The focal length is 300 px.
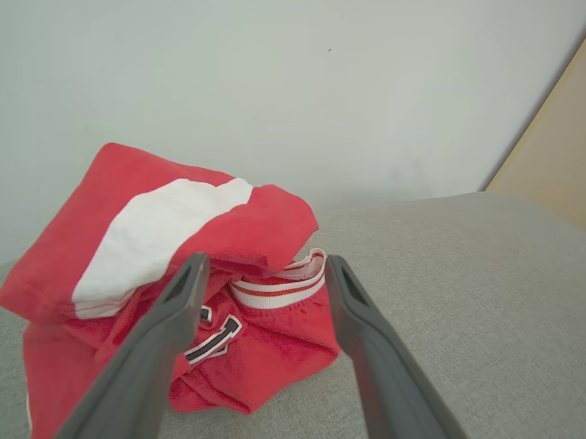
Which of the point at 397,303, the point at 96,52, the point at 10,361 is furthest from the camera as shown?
the point at 96,52

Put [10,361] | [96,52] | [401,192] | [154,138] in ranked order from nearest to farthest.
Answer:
[10,361]
[96,52]
[154,138]
[401,192]

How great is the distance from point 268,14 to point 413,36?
0.285 meters

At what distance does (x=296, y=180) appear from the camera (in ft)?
2.143

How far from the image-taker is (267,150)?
0.579 metres

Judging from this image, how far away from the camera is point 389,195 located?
80.8 centimetres

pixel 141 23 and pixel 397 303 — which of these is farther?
pixel 141 23

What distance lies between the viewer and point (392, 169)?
2.472 ft

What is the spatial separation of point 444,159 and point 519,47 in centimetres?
27.8

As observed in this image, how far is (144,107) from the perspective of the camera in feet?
1.460

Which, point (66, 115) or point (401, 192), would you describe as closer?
point (66, 115)

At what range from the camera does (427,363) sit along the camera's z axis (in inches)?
9.52

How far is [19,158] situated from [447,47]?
779 millimetres

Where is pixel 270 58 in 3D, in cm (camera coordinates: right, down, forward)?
(-3.8, -25.6, 48.6)

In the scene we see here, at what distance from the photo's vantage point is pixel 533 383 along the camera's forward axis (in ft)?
0.798

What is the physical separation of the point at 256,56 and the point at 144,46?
0.163 metres

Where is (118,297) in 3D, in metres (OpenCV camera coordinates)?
(-0.075, 0.033, 0.119)

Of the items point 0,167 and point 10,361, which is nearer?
point 10,361

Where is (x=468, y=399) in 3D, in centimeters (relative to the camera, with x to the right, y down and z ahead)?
(13.5, 13.8, 22.2)

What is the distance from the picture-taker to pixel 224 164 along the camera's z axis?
55.4 cm

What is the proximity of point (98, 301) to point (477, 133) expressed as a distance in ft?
3.043

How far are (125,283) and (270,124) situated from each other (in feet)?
1.570

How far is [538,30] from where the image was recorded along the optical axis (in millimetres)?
686
